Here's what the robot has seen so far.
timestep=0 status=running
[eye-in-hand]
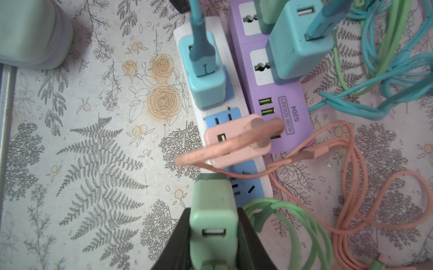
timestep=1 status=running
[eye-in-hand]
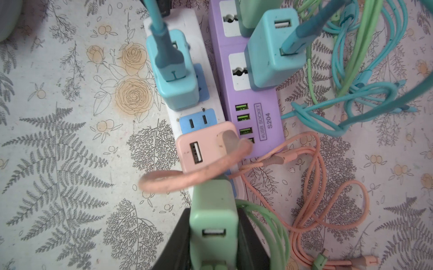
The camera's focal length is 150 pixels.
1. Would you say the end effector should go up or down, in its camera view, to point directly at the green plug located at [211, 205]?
up
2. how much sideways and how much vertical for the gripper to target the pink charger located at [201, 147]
left by 0.8 cm and up by 2.6 cm
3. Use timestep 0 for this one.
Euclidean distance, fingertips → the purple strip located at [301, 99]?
12.5 cm
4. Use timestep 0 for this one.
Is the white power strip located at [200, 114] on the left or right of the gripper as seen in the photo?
left
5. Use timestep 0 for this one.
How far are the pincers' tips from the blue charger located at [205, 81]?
8.2 cm
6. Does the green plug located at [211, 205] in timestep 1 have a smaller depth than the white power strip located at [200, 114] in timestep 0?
yes
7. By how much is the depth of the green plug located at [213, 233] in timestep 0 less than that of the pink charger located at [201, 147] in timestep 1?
3.7 cm
